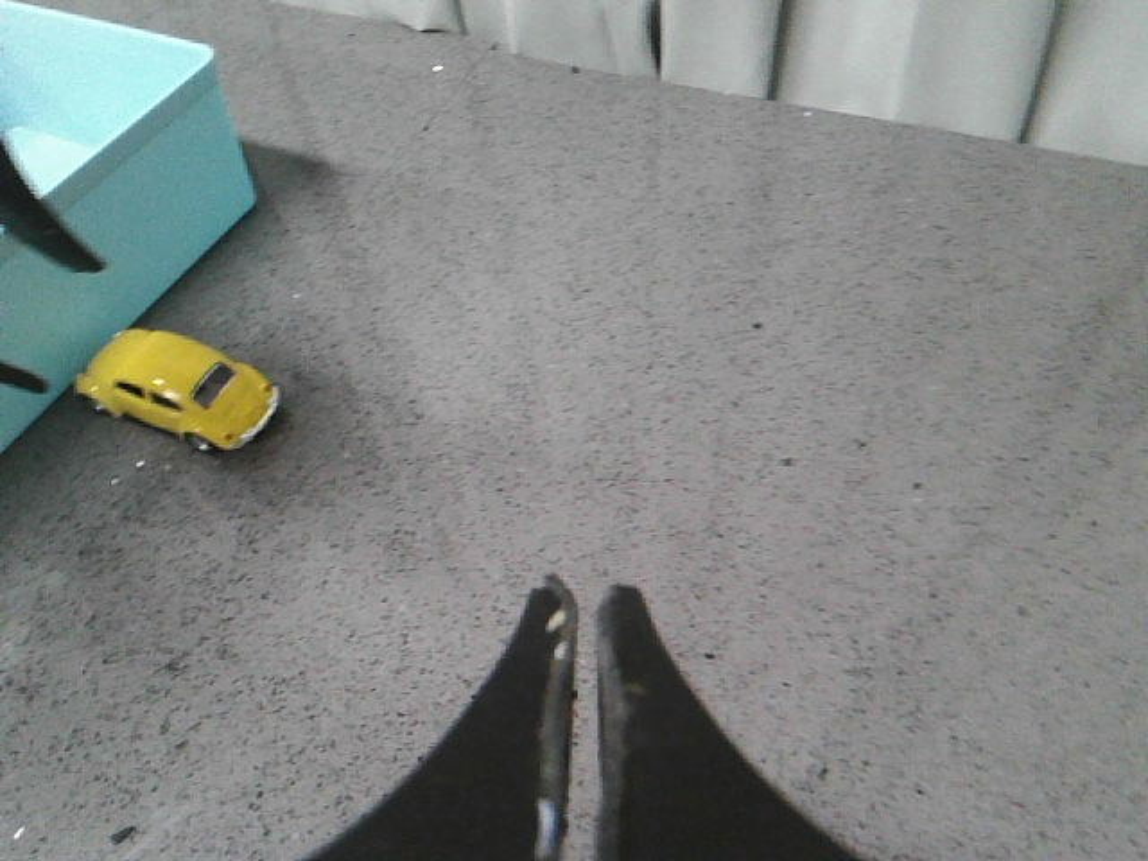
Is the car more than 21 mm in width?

Yes.

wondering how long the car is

99 mm.

